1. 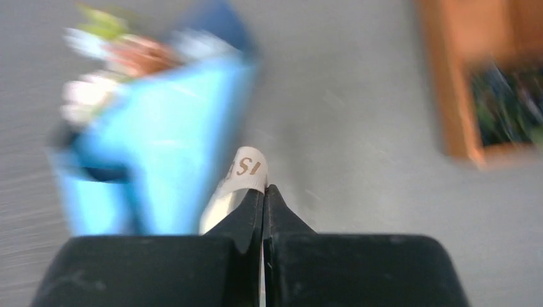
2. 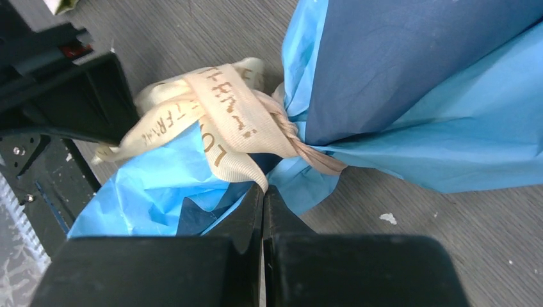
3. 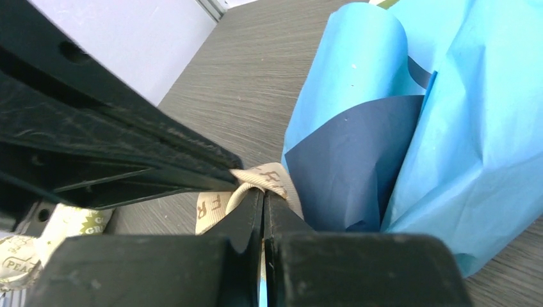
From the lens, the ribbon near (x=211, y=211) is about 140 millimeters away.
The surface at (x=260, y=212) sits 101 millimeters from the camera.
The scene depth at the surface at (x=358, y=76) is 137 millimeters.
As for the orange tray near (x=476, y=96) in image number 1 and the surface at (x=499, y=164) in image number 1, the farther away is the surface at (x=499, y=164) in image number 1.
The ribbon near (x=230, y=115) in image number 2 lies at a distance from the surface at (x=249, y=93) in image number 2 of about 14 millimeters.
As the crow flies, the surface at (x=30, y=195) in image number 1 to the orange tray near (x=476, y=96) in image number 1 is 564 millimeters.
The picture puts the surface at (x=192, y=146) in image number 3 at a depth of 117 millimeters.
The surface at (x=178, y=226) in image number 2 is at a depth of 160 millimeters.
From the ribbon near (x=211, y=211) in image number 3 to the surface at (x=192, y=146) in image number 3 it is 40 millimeters.
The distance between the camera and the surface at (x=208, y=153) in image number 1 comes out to 258 millimeters.
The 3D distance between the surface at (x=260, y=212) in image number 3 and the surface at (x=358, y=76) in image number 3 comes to 85 millimeters.
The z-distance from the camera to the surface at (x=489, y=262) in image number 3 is 144 millimeters.
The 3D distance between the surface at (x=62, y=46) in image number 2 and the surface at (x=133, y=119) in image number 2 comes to 62 millimeters.
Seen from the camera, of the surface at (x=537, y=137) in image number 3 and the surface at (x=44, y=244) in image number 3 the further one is the surface at (x=44, y=244) in image number 3.
